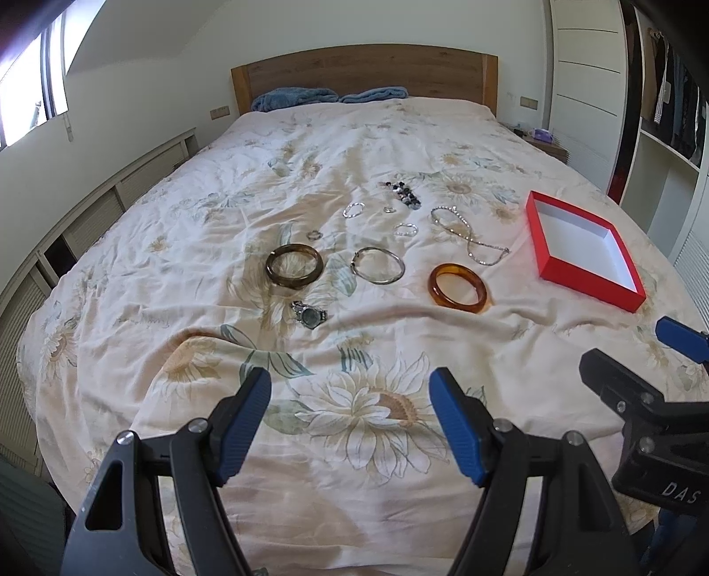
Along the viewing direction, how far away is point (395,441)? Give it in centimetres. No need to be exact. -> 18 centimetres
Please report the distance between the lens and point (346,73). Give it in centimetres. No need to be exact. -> 136 centimetres
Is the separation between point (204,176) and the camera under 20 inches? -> no
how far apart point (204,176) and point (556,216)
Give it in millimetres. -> 992 millimetres
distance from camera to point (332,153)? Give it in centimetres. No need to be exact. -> 69 centimetres
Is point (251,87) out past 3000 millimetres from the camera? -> no
